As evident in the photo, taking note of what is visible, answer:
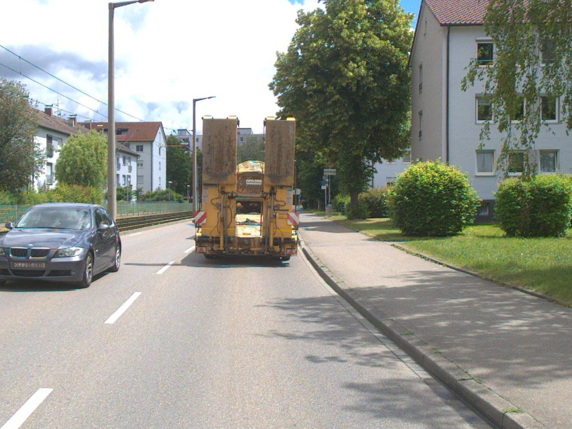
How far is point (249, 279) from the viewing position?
13.7 metres

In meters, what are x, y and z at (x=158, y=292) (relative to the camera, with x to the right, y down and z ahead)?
(-2.07, 1.22, 11.35)

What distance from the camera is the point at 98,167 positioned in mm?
67856

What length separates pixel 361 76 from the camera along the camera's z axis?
45.6m

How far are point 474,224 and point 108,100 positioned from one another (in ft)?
55.6

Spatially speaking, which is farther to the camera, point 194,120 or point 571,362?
point 194,120

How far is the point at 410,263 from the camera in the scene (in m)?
15.8

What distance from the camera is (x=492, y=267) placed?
1402 centimetres

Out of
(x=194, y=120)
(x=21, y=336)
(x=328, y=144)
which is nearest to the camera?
(x=21, y=336)

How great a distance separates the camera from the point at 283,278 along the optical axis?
562 inches

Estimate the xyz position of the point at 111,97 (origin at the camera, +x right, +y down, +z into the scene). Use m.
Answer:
(-7.54, -4.81, 29.90)

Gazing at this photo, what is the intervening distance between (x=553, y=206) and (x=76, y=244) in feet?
62.4

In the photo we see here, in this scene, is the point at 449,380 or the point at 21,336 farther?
the point at 21,336

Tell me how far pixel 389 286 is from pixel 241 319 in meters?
3.59

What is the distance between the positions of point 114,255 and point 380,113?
32.5m

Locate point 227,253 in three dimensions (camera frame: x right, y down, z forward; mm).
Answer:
(-1423, 886, 16909)

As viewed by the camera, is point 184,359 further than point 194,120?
No

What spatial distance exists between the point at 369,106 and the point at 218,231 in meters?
28.8

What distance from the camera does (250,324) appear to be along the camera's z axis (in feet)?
28.9

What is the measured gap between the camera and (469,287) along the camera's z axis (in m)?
11.8

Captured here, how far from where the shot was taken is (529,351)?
6969 mm

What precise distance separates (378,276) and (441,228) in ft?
42.7

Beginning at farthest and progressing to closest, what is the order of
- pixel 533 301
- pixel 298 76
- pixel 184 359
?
pixel 298 76 > pixel 533 301 > pixel 184 359
